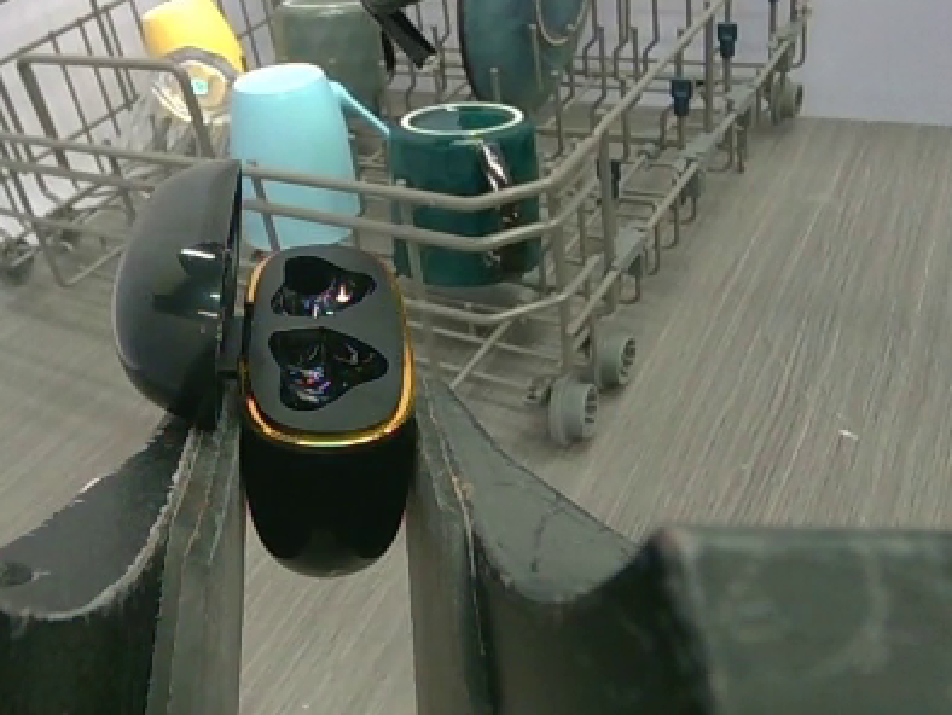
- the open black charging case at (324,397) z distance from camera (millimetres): 120
